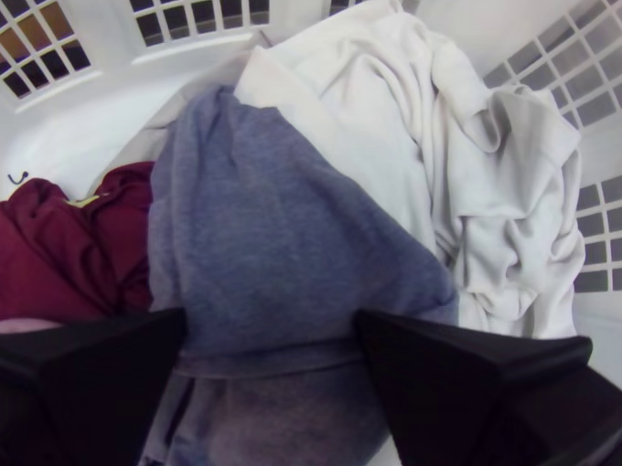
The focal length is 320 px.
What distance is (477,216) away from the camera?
0.488 ft

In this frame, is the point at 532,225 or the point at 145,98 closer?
the point at 532,225

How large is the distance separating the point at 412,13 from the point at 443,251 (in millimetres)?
202

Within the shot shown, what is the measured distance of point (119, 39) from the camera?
166 mm

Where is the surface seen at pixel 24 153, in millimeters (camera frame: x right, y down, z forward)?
(-256, -75, 191)

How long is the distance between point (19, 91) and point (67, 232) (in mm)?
178

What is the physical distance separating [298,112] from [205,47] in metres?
0.127

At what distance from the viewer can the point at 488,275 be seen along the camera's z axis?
0.150 meters

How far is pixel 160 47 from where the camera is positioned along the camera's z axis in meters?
0.192

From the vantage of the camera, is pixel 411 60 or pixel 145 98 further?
pixel 145 98

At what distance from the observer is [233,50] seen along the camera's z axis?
0.707ft

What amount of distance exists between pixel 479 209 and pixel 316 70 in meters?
0.117

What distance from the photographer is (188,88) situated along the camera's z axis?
212 mm

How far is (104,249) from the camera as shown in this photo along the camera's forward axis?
139 mm

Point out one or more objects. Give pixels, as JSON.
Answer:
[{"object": "blue-grey garment", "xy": [265, 232]}]

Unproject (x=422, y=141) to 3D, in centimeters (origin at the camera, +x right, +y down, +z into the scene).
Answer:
(6.8, -5.4, 17.6)

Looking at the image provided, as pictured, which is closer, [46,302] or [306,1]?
[46,302]

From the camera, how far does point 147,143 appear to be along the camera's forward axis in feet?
0.653
